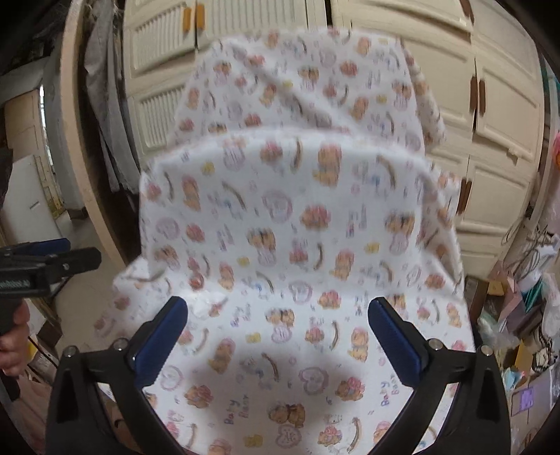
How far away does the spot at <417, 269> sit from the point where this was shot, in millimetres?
252
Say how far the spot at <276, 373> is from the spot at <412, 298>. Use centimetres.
22.2
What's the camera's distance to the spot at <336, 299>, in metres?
0.285
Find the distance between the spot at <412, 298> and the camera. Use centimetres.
26.8
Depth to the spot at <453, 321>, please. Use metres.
0.221
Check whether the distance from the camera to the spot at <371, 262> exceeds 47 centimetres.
no
